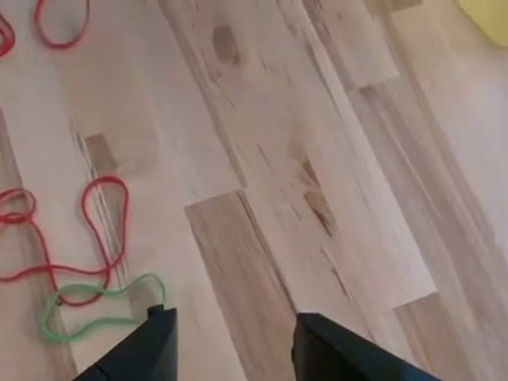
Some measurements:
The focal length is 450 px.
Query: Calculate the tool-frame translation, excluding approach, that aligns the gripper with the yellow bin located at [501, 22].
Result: The sideways and vertical offset from the gripper's axis to the yellow bin located at [501, 22] is 19.7 cm to the right and 9.5 cm up.
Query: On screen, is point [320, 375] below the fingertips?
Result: Yes.
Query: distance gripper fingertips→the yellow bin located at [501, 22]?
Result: Distance from the claw tips to the yellow bin located at [501, 22] is estimated at 32.7 cm.
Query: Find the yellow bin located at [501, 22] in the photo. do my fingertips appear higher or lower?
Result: In the photo, the fingertips appear lower than the yellow bin located at [501, 22].
